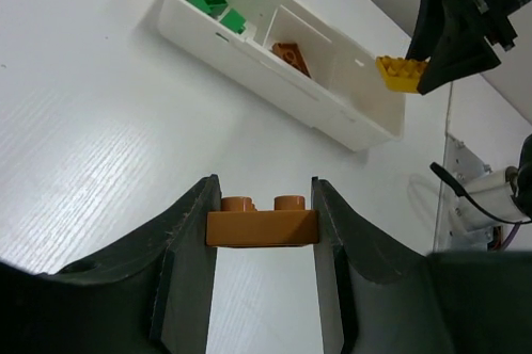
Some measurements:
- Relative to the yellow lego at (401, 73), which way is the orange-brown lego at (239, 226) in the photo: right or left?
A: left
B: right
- A
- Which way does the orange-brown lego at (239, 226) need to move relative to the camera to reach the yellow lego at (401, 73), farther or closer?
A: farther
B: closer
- A
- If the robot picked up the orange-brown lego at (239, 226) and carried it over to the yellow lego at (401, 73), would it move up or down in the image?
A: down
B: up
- B
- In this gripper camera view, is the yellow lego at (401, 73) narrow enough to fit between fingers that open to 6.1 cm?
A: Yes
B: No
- A
